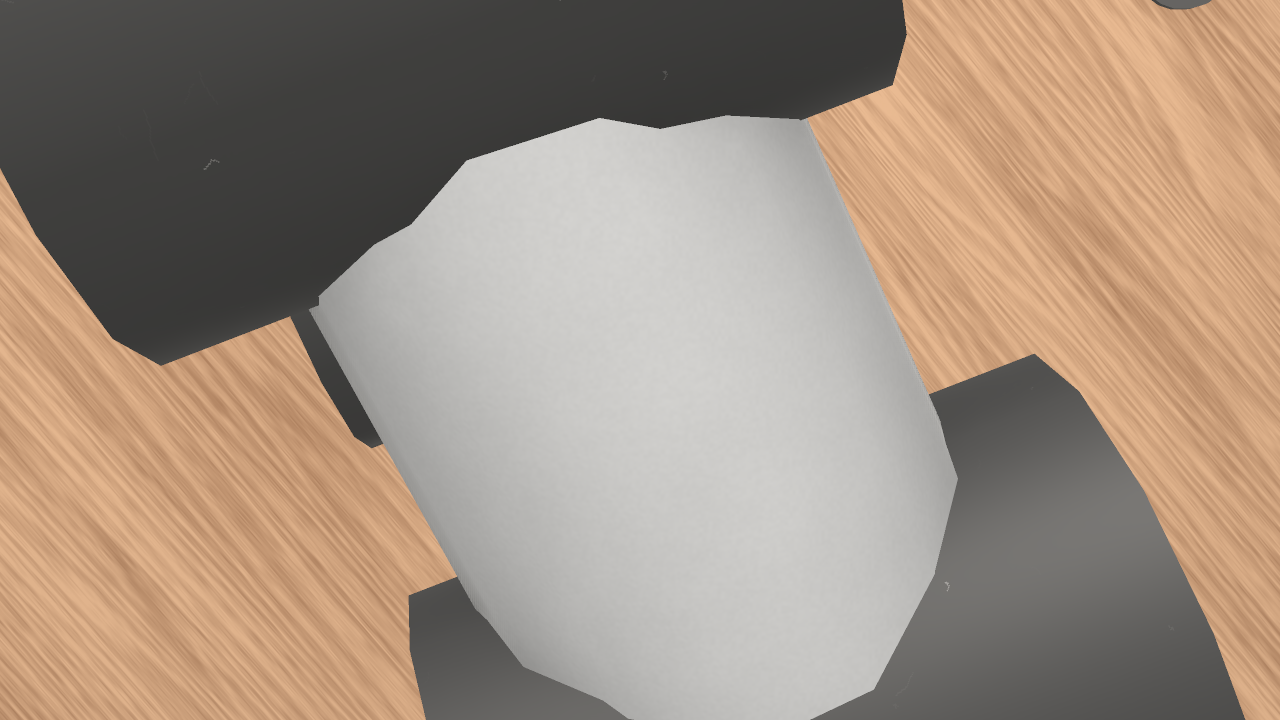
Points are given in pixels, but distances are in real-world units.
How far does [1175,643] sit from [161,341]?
0.435ft

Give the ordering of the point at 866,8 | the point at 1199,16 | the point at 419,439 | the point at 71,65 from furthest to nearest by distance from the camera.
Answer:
the point at 1199,16 > the point at 419,439 > the point at 866,8 > the point at 71,65

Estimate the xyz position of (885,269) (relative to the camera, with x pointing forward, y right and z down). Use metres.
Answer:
(0.589, 0.071, -0.026)

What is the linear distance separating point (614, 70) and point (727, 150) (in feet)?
0.071

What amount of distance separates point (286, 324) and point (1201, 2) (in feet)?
0.915

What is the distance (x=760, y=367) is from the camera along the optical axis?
0.248 m

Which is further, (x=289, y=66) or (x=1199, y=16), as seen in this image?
(x=1199, y=16)

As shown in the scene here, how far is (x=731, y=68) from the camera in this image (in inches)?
9.19

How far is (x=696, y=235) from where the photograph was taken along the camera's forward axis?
0.242m

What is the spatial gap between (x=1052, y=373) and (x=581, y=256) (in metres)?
0.086

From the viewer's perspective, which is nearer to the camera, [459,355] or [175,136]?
[175,136]

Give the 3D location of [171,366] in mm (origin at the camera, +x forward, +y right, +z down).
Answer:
(582, -134, 2)

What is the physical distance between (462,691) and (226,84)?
9.5 centimetres

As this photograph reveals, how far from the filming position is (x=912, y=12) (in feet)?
1.919

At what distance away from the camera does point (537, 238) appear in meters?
0.236

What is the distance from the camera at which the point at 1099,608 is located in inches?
10.31

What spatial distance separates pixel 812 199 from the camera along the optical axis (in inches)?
10.10

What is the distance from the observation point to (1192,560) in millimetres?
598

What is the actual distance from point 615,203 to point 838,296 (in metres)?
0.037

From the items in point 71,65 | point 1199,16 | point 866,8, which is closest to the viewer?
point 71,65

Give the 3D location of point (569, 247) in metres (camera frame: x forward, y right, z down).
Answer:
(0.237, -0.008, -0.013)

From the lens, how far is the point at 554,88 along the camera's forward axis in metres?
0.227
